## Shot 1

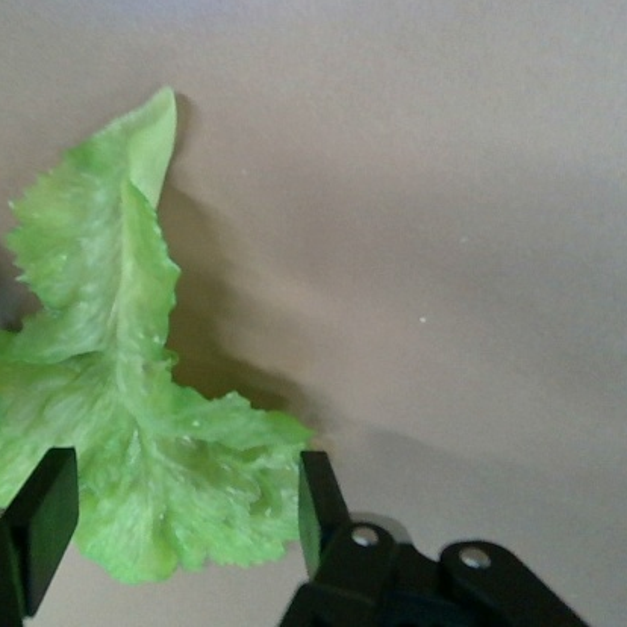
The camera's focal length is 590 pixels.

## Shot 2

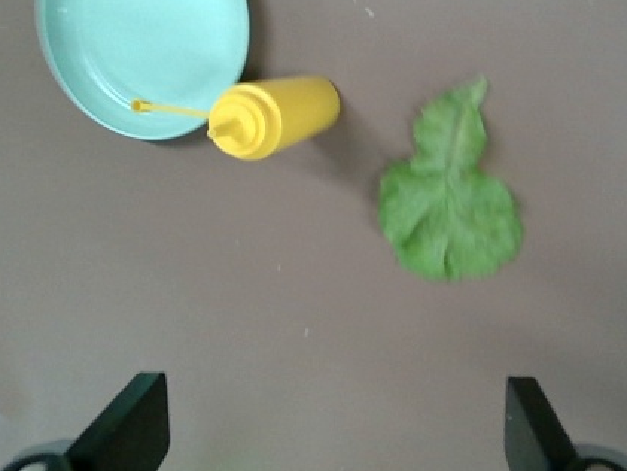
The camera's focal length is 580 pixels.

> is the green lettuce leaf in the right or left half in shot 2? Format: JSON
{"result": "right"}
